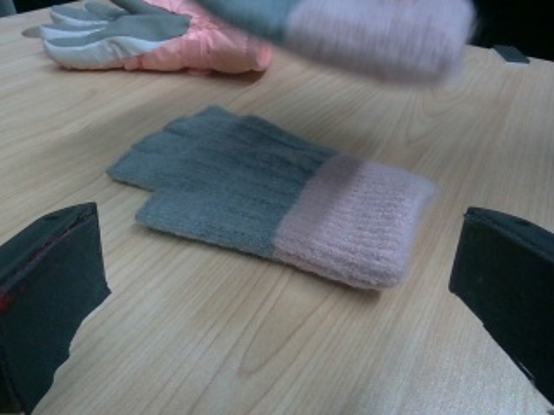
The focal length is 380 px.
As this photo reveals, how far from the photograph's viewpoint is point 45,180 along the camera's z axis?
19.3 centimetres

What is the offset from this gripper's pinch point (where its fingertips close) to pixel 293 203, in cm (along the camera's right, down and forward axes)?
(0.9, -1.0, 6.9)

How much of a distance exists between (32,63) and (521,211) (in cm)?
38.6

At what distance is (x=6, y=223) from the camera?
0.17m

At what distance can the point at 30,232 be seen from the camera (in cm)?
7.1

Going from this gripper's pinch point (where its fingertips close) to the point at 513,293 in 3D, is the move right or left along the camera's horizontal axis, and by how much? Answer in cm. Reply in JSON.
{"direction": "right", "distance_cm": 4.8}

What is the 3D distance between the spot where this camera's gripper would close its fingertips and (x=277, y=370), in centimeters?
5.1

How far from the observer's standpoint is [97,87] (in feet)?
0.94

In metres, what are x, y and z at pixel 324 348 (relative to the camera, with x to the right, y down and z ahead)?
(0.017, 0.051, 0.137)

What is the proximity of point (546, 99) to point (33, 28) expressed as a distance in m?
0.50

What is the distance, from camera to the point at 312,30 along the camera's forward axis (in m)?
0.13

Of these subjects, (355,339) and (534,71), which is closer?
(355,339)

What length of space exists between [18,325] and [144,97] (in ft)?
0.81

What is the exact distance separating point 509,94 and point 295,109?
7.34 inches

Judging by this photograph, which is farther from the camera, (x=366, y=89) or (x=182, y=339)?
(x=366, y=89)

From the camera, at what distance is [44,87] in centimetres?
28.1

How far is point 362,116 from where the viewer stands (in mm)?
277

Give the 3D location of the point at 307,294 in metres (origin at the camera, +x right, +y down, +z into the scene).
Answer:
(0.012, 0.036, 0.155)

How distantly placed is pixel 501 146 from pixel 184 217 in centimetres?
21.4

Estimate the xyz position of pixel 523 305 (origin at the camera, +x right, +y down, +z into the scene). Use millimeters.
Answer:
(48, 19, 77)

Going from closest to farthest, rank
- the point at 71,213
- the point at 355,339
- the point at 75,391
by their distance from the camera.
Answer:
the point at 71,213 → the point at 75,391 → the point at 355,339

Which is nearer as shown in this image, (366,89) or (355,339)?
(355,339)

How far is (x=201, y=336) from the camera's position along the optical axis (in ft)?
0.44

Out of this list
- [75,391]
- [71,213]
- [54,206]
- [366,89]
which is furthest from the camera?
[366,89]

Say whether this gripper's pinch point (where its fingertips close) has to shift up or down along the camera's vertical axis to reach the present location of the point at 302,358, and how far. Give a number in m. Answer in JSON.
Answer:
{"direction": "down", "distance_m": 0.046}

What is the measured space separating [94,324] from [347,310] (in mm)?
97

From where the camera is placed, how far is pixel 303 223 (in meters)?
0.17
